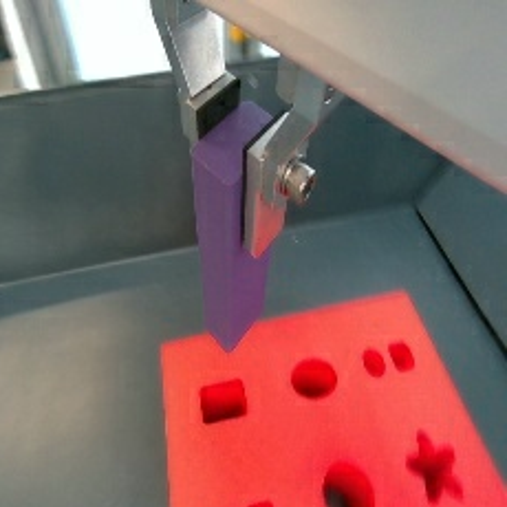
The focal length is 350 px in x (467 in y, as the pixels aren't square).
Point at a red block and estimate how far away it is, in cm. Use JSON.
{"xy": [340, 433], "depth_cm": 25.5}
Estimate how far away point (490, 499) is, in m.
0.232
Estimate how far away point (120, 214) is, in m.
0.383
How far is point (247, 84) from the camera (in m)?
0.351
